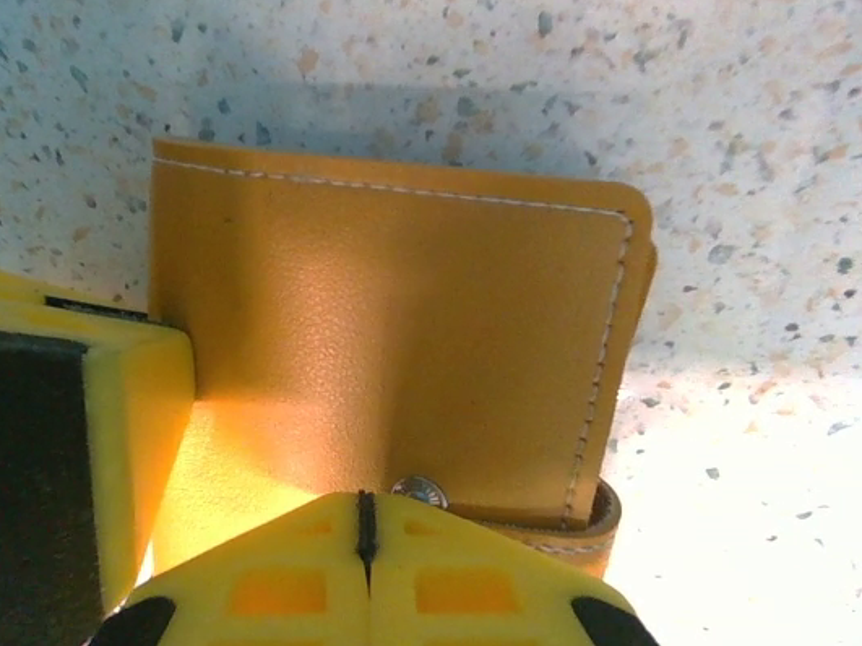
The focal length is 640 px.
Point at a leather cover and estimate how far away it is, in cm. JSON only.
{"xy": [393, 322], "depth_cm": 9.2}
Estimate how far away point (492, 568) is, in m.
0.069
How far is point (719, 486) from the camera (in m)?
0.111
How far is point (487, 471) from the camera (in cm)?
9.6
